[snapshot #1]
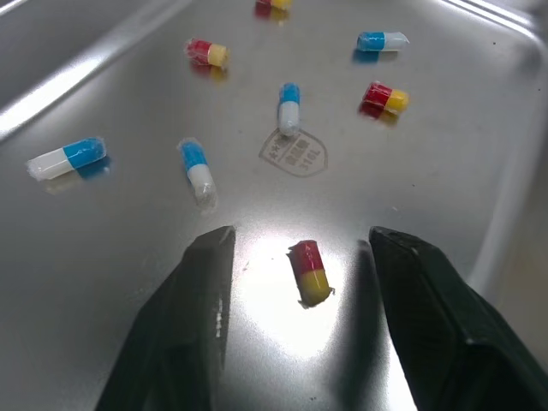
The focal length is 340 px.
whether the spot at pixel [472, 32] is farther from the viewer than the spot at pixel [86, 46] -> yep
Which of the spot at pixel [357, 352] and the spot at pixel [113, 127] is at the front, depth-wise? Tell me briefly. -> The spot at pixel [357, 352] is nearer.
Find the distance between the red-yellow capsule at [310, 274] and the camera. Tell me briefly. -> 0.098 m.
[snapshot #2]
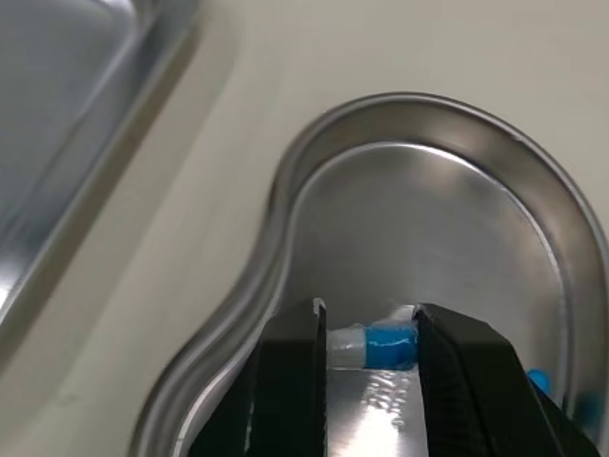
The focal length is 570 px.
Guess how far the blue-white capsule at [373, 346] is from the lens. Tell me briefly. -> Maybe 0.095 m.
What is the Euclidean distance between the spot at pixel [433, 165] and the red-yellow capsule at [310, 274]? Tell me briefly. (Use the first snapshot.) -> Looks like 0.066 m.
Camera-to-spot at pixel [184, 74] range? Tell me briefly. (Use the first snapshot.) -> Estimated at 0.137 m.
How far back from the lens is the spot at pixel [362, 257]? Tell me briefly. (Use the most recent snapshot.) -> Its depth is about 0.181 m.
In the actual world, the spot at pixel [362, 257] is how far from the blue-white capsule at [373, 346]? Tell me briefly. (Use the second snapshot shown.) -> Just about 0.087 m.
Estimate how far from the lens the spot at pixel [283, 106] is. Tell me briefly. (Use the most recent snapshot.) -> About 0.210 m.
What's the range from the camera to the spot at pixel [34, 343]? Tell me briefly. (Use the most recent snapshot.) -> I'd say 0.158 m.
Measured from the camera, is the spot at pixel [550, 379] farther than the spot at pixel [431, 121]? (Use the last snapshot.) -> nope
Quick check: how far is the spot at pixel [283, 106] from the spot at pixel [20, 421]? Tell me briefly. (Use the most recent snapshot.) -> Best guess: 0.133 m.
